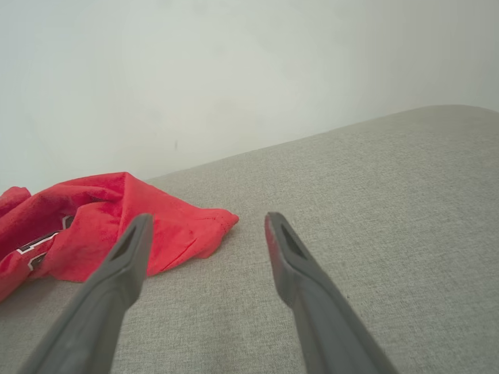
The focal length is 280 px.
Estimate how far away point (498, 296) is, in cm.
15.6
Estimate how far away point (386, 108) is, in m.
0.542
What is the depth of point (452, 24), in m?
0.471
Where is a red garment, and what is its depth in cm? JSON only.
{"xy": [18, 243], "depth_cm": 25.7}
